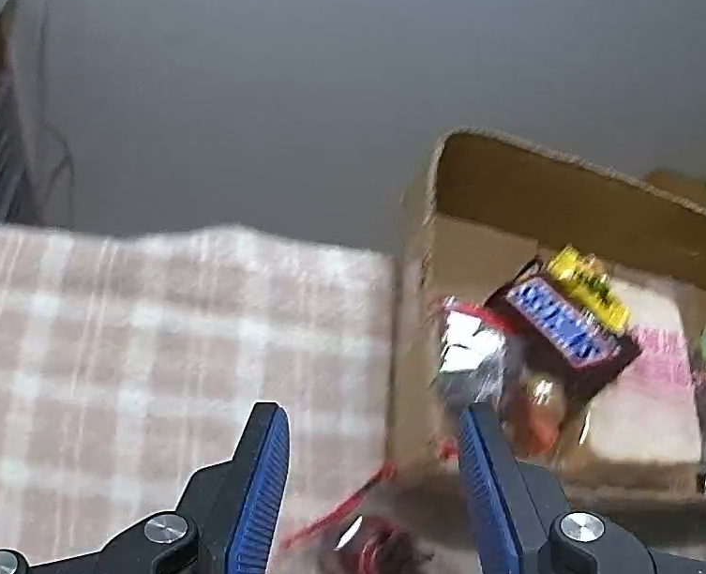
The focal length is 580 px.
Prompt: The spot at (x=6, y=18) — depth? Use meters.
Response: Around 0.539 m.

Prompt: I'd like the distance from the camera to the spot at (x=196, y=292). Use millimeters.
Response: Around 258 mm.

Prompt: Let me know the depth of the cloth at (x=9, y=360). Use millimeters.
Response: Around 217 mm.

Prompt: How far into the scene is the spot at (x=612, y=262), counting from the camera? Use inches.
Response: Around 13.4 in.

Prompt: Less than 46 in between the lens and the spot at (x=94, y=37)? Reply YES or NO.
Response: YES.

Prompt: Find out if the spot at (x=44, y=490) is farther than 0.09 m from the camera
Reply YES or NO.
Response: YES.

